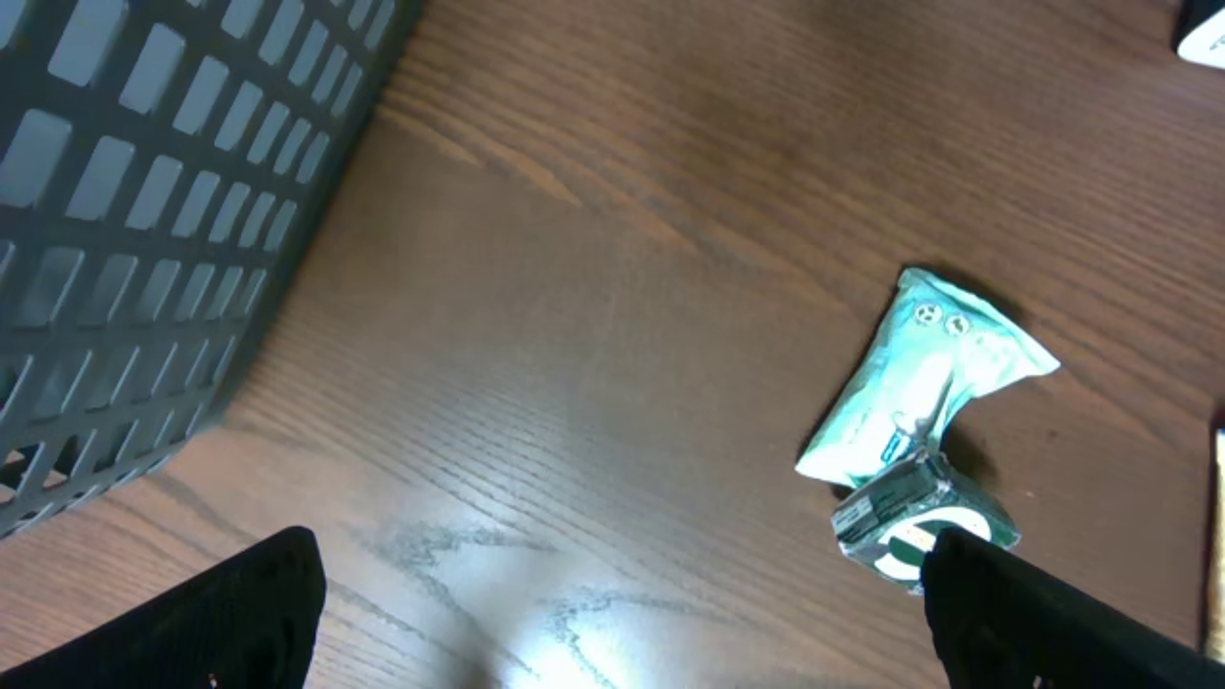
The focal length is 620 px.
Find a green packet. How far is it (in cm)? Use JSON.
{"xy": [921, 498], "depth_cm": 28.9}
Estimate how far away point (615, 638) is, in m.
0.346
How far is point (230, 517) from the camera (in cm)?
34.7
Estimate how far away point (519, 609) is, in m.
0.346
